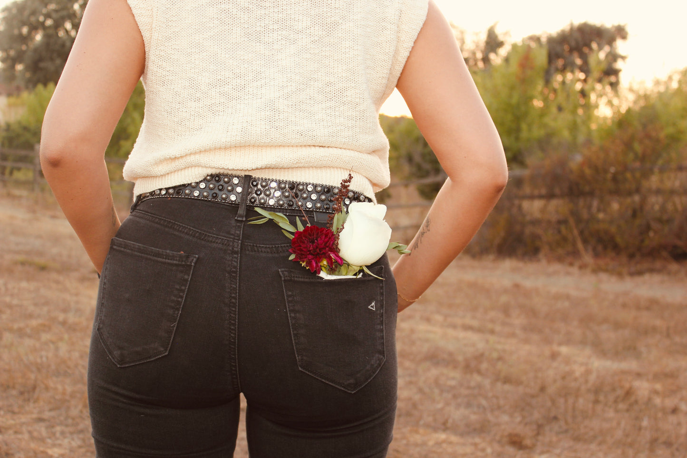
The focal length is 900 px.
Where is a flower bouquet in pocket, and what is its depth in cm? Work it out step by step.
Location: (338, 238)
Edges: (248, 221), (407, 246)
Apparent size = sqrt((407 - 248)^2 + (246 - 221)^2) = 161 px
Actual size: about 18.4 cm
Depth = focal length * actual size / apparent size = 900 * 18.4 / 161 = 102.9 cm
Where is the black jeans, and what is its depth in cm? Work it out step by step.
Location: (236, 342)
Edges: (98, 305), (395, 385)
Apparent size = sqrt((395 - 98)^2 + (385 - 305)^2) = 308 px
Actual size: about 35.1 cm
Depth = focal length * actual size / apparent size = 900 * 35.1 / 308 = 102.6 cm
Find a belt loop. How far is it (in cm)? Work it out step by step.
Location: (244, 197)
Edges: (240, 220), (247, 174)
Apparent size = sqrt((247 - 240)^2 + (220 - 174)^2) = 47 px
Actual size: about 5.4 cm
Depth = focal length * actual size / apparent size = 900 * 5.4 / 47 = 103.4 cm
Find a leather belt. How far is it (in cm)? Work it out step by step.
Location: (259, 193)
Edges: (140, 195), (370, 199)
Apparent size = sqrt((370 - 140)^2 + (199 - 195)^2) = 230 px
Actual size: about 27.0 cm
Depth = focal length * actual size / apparent size = 900 * 27.0 / 230 = 105.7 cm
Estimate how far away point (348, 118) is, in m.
1.071
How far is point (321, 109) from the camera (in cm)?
106.0
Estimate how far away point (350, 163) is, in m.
1.079
